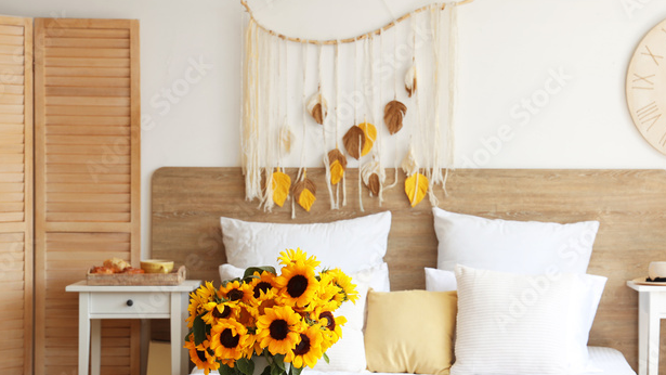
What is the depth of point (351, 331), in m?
3.60
